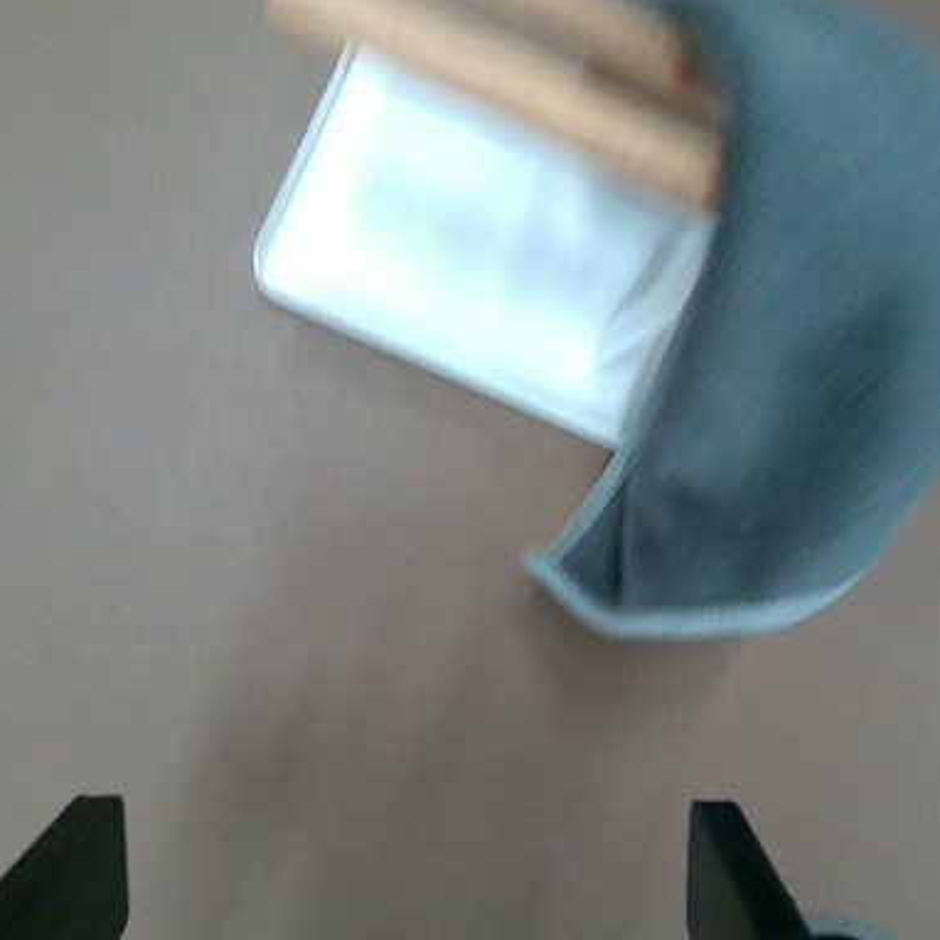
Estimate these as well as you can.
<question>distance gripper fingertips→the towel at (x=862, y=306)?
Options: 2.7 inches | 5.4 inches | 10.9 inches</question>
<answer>5.4 inches</answer>
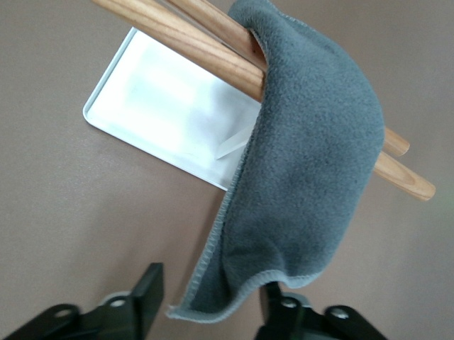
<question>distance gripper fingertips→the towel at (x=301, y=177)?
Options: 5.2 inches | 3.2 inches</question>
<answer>3.2 inches</answer>
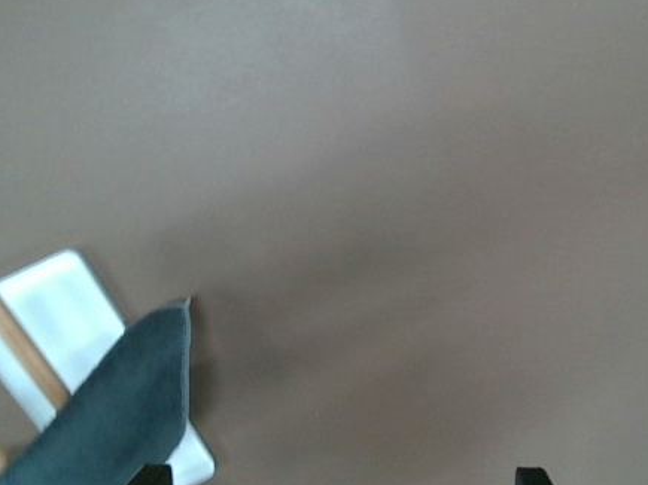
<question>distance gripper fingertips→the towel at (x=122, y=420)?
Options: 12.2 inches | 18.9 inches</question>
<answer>12.2 inches</answer>
